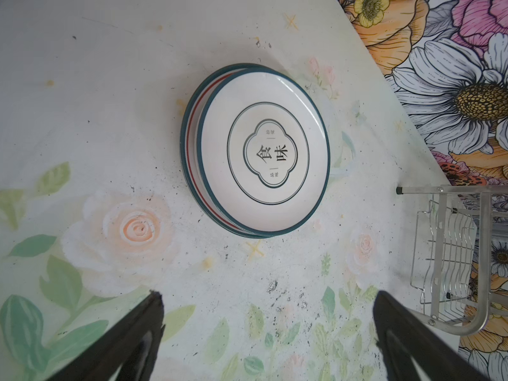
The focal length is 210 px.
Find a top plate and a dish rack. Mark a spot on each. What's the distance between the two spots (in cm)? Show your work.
Top plate: at (263, 154), depth ≈ 25.7 cm
Dish rack: at (437, 251), depth ≈ 40.2 cm
Offset in the image plane ≈ 35.7 cm
Depth offset = 40.2 − 25.7 = 14.5 cm
Straight-line distance = √(offset in the image plane² + depth offset²) = √(35.7² + 14.5²) = 38.5 cm
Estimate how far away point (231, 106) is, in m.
0.233
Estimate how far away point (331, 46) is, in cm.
38.0
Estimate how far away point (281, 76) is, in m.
0.259
